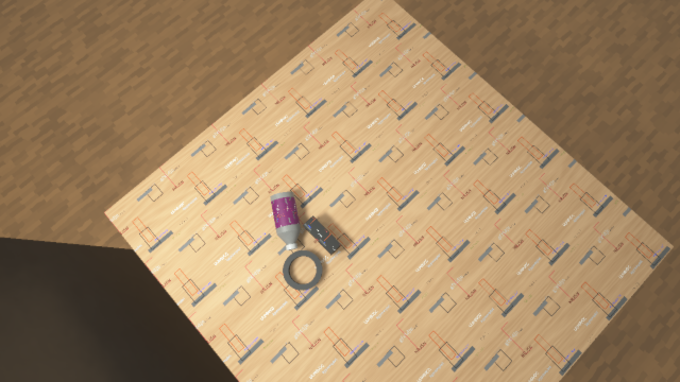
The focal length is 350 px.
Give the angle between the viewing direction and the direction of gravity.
13 deg.
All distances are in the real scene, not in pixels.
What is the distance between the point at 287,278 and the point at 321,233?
15.4cm.
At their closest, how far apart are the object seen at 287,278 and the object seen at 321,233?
3.0cm.
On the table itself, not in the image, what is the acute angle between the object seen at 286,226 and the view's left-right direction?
78 deg.
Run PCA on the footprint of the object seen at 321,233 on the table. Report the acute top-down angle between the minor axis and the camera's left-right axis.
44 deg.
